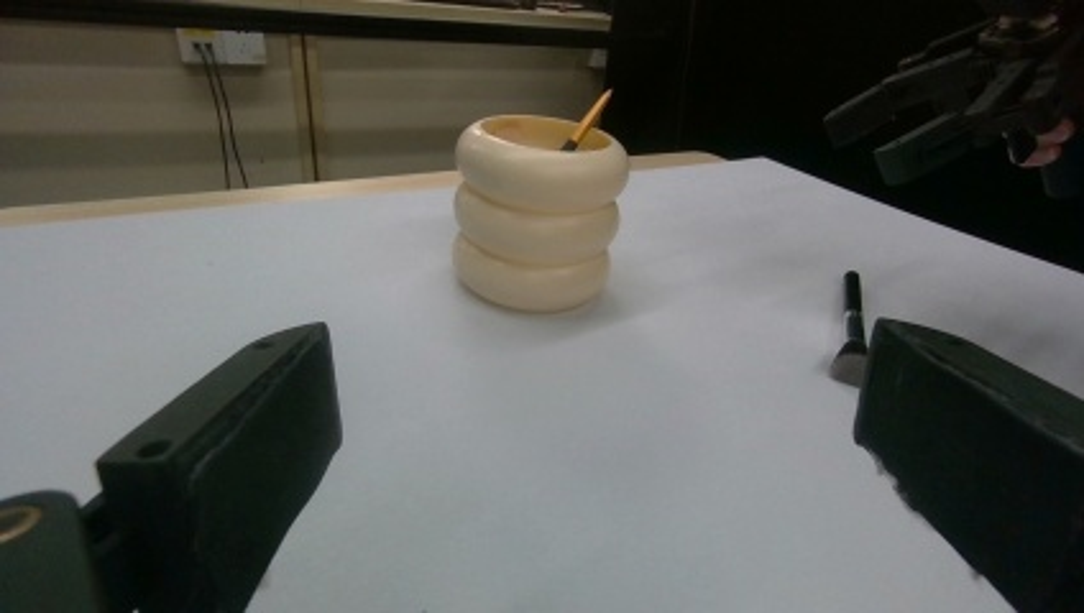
The holder located at <538, 210> has a width of 3.7 in.
The estimated distance from the brush located at <852, 330> to the holder located at <538, 210> is 8.3 in.
